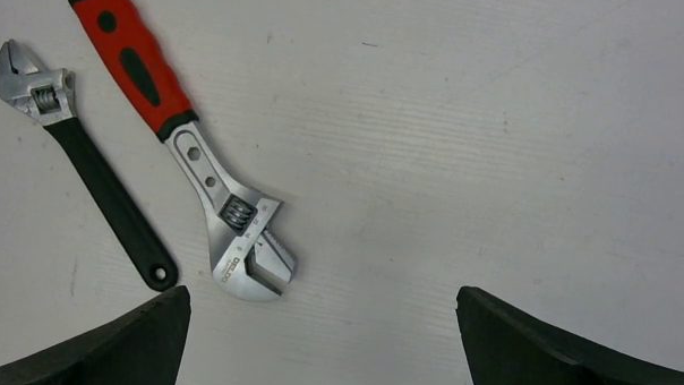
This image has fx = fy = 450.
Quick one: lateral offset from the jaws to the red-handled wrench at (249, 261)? Best guess: 4.6 centimetres left.
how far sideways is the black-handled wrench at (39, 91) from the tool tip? That's 18.2 centimetres left.
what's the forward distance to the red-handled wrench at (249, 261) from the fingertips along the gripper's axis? 9.0 centimetres ahead.
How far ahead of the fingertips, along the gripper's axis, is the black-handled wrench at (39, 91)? Roughly 17.5 centimetres ahead of the tips.
